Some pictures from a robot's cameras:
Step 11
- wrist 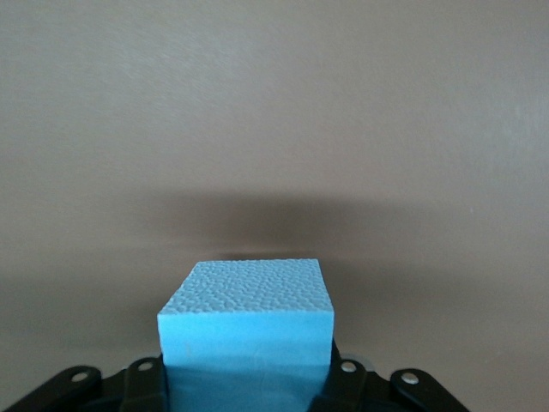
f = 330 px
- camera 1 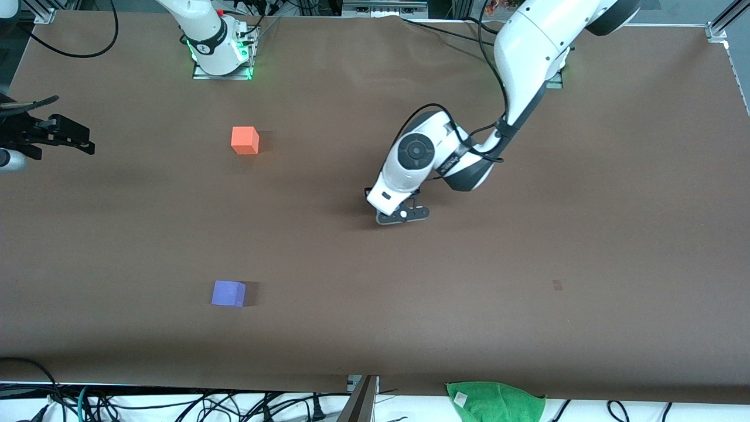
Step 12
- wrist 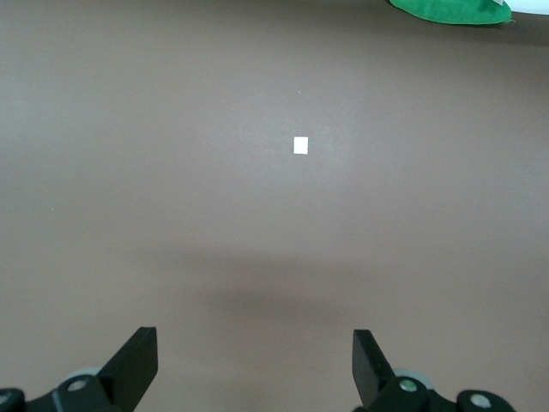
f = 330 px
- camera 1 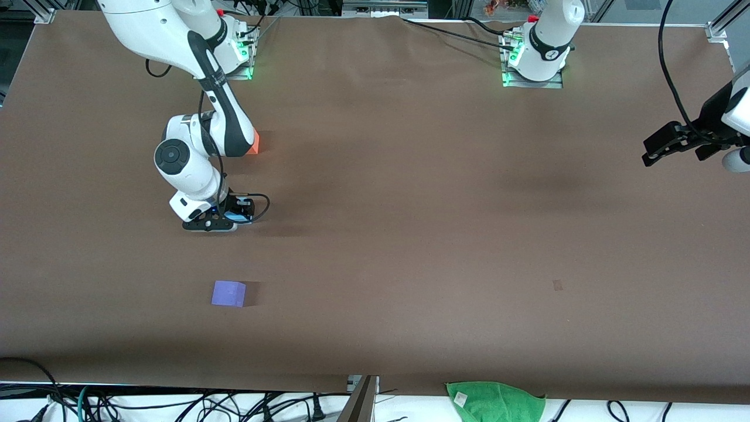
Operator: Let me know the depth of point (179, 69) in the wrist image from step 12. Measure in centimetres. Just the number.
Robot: 58.7
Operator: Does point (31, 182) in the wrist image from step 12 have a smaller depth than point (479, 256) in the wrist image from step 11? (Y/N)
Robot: N.
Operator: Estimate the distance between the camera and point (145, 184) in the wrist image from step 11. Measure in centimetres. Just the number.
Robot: 19.4
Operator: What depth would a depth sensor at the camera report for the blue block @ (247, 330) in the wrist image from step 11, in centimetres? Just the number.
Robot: 11.2
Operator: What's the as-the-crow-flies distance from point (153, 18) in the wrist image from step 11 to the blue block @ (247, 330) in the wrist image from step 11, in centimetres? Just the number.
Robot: 16.6
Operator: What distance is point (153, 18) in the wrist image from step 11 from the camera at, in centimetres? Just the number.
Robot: 17.5
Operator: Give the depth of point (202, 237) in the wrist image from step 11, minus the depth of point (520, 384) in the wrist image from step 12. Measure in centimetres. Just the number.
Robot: -40.4
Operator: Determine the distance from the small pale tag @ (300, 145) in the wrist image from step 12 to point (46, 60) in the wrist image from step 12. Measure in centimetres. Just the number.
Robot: 48.3
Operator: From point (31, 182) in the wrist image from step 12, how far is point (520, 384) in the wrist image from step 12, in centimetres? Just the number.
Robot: 97.8
